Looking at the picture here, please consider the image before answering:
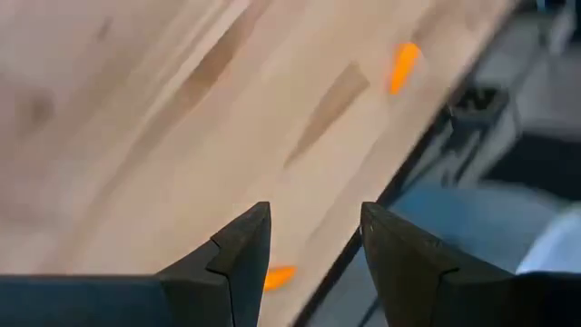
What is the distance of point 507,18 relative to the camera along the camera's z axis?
375 mm

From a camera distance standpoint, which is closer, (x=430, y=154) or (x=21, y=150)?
(x=21, y=150)

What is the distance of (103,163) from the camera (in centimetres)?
18.9

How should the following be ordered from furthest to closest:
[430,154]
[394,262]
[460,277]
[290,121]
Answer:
[430,154] > [290,121] > [394,262] > [460,277]

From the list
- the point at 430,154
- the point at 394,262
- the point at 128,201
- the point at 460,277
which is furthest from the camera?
the point at 430,154

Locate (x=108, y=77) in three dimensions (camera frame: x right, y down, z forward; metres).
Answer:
(-0.113, -0.054, 0.179)

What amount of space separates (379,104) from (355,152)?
55mm

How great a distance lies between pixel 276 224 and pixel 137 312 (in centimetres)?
23.8

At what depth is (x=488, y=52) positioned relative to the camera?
1.228ft

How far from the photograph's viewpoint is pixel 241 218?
0.089 metres

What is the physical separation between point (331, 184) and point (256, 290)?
0.219m

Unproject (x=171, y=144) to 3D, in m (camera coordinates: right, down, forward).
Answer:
(-0.086, -0.015, 0.207)

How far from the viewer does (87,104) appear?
17.7cm

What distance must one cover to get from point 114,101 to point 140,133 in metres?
0.025

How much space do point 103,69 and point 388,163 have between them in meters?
0.274

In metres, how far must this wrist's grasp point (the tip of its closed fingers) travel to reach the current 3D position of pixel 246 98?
0.145

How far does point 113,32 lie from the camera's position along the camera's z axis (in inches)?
6.89

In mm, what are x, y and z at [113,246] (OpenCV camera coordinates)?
(-125, 57, 205)

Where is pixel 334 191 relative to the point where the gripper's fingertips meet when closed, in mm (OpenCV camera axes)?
(32, 6, 188)

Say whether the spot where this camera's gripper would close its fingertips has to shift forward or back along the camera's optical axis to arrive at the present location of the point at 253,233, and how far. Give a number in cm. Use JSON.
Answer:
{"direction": "back", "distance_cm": 3.3}

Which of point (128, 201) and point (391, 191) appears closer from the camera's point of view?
point (128, 201)

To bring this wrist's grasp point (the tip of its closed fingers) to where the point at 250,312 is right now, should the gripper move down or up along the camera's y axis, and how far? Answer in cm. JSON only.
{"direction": "down", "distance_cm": 1.9}

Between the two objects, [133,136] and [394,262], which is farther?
[133,136]

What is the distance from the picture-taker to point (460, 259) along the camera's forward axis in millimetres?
64

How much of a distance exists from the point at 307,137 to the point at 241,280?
207mm

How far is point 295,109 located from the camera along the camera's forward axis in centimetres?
25.1

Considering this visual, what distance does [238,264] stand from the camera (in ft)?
0.207
